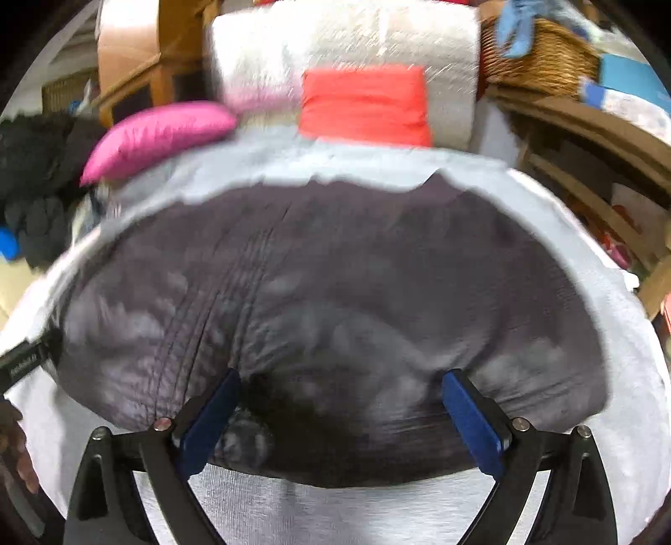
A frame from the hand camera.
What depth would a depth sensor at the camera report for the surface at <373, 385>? Roughly 11.1cm.
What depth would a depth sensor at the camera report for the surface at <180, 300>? Roughly 14.7cm.
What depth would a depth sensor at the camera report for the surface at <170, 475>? Roughly 4.2cm.
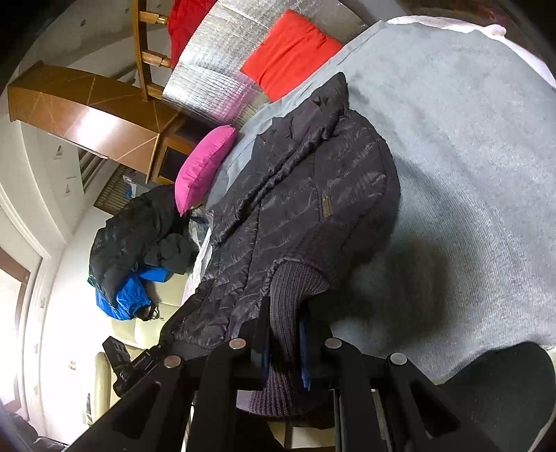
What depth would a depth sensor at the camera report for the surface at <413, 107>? Roughly 19.3cm.
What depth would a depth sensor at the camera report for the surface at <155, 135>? Roughly 90.3cm.
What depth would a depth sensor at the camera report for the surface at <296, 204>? Roughly 30.9cm.
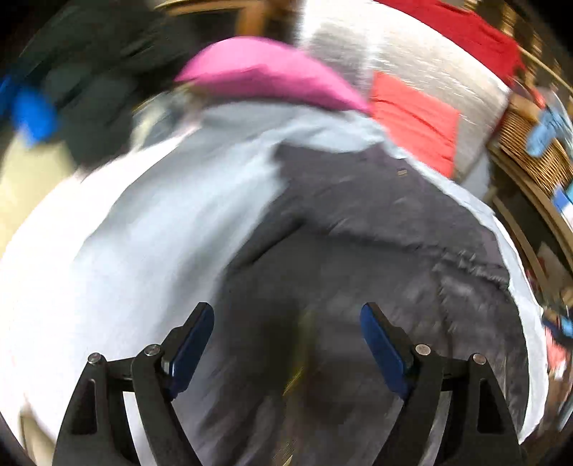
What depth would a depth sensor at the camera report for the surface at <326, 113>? Roughly 45.2cm.
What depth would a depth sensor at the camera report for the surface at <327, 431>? Roughly 12.5cm.
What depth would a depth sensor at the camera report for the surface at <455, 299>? Roughly 23.6cm.
